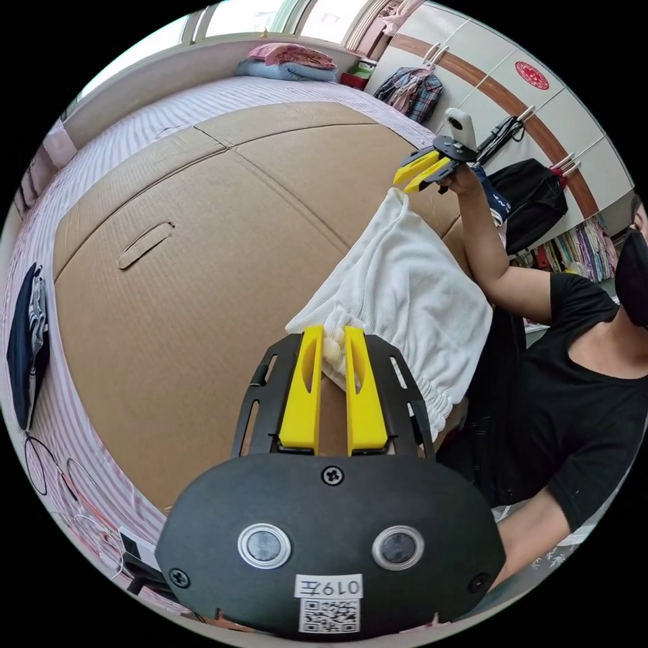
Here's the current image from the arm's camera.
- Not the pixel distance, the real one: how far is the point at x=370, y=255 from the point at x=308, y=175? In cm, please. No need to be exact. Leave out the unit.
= 29
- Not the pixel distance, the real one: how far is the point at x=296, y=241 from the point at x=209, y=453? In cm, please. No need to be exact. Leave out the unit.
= 40
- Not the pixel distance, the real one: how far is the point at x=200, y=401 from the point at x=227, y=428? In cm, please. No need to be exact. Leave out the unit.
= 6
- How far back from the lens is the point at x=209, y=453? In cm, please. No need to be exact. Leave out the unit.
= 22
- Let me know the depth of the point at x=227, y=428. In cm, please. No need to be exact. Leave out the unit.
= 24
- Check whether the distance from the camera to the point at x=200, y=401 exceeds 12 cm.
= yes
